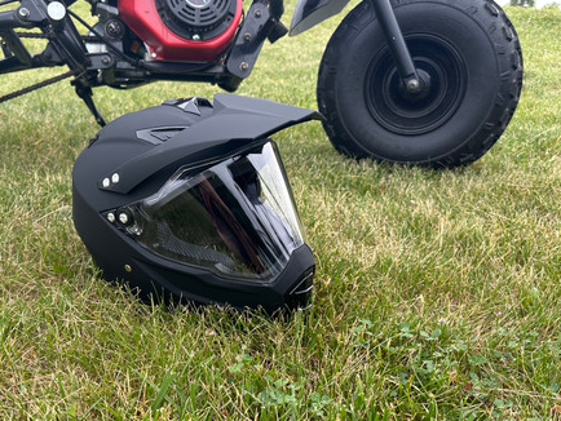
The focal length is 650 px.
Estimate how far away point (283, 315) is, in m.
0.818
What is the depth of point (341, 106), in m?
1.400
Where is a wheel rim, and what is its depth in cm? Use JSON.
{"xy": [432, 96], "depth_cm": 137.3}
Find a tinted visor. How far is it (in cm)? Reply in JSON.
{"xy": [221, 216], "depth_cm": 77.1}
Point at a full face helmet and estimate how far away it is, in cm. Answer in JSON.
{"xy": [197, 203], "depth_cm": 77.5}
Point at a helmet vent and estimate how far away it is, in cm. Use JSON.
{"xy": [158, 134], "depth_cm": 86.6}
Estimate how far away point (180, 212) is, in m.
0.787
